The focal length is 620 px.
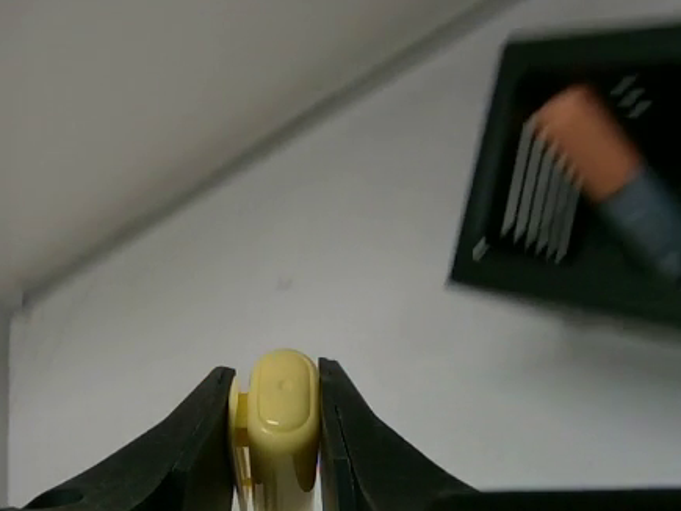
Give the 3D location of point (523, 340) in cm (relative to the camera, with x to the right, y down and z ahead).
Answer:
(10.8, 5.1, 37.1)

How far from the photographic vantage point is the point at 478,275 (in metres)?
0.26

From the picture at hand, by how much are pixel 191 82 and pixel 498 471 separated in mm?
345

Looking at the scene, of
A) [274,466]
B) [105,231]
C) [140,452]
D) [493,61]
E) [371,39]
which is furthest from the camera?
[105,231]

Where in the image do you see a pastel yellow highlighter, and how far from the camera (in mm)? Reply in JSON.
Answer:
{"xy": [282, 456], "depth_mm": 114}

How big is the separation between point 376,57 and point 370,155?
0.243 feet

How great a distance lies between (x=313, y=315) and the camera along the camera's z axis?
479 mm

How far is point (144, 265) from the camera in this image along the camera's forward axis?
647mm

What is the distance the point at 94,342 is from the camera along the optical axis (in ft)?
2.24

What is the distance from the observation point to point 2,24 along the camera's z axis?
384 mm

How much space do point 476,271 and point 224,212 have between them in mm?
363

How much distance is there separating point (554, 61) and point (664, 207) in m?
0.07

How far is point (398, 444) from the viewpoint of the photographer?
0.302 feet

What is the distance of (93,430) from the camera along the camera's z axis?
64.7 centimetres

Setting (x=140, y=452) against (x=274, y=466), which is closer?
(x=140, y=452)

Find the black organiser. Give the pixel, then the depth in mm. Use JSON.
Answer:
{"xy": [509, 253], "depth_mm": 260}

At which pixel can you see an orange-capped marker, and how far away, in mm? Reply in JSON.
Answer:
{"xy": [587, 151], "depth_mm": 243}

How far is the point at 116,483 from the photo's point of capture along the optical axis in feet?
0.24

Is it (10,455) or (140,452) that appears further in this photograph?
(10,455)

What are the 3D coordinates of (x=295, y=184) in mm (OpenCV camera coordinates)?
(-39, -59, 524)
